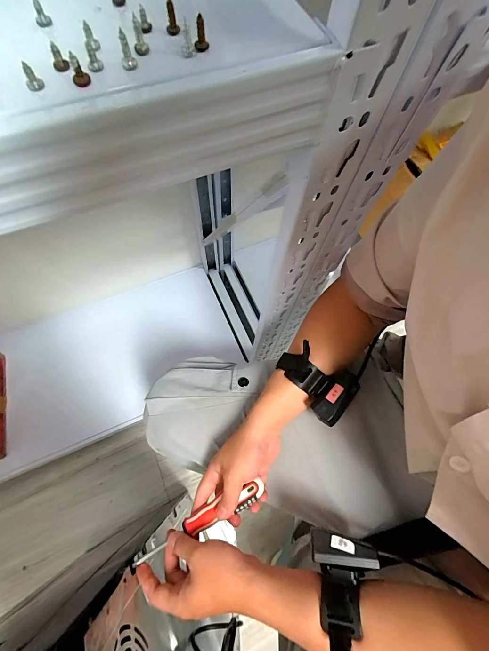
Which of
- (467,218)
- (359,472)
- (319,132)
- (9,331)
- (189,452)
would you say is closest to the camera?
(319,132)

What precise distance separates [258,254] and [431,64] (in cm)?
88.0

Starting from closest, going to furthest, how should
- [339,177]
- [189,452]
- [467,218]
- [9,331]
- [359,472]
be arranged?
[467,218]
[339,177]
[359,472]
[189,452]
[9,331]

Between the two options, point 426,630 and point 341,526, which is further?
point 341,526

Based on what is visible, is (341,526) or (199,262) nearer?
(341,526)

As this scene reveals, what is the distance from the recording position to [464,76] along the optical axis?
195 mm

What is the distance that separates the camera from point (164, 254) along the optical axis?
3.089ft

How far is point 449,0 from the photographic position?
150 mm

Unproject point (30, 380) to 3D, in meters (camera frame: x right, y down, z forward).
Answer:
(-0.646, 0.166, 0.893)

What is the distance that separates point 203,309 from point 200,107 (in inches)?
35.89

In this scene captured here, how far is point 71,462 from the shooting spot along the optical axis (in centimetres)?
91.6

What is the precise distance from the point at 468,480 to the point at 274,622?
0.232m

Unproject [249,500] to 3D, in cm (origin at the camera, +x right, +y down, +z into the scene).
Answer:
(0.7, 23.0, 38.8)

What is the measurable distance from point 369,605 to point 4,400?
95.1cm

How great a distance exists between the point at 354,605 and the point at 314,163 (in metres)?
0.391

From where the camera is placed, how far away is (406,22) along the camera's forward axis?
0.150 meters

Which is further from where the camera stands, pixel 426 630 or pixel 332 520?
pixel 332 520

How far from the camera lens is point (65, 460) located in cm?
91.5

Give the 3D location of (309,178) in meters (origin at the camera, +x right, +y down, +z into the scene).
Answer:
(0.049, -0.110, 0.221)

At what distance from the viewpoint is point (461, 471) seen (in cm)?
24.5

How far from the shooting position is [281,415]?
38.6 centimetres

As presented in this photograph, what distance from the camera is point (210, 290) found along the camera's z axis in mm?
1036

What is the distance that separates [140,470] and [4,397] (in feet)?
1.422
